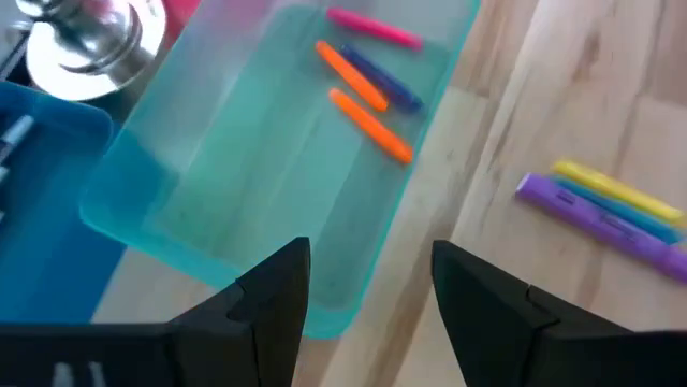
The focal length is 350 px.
- how far and which way, in camera directions (left/right, up/down, forward/back), is the blue pen at (402, 97) from the yellow marker at (590, 177)?
- Left: 12.6 cm, up: 6.5 cm, forward: 3.4 cm.
- which way from the purple marker at (540, 191) are the jaws in the image, right or left?
- Left.
- The purple marker at (540, 191) stays where it is. Does the blue pen at (402, 97) need to move up or down in the image to get there?
- Down.
